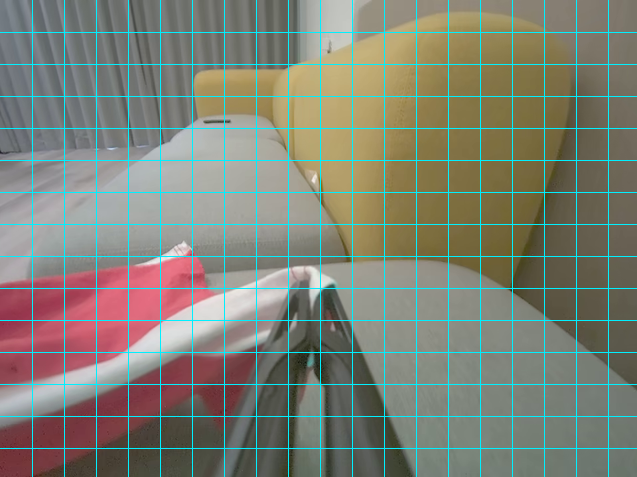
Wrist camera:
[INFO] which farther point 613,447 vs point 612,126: point 612,126
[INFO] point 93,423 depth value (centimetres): 15.7
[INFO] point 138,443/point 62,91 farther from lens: point 62,91
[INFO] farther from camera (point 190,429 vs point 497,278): point 497,278
